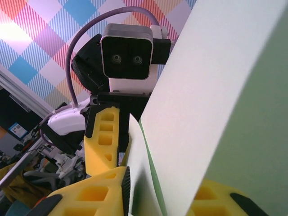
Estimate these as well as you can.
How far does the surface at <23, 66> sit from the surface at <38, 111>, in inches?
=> 8.1 in
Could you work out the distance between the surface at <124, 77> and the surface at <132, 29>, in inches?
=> 1.7 in
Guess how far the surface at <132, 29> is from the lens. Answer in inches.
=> 5.8 in
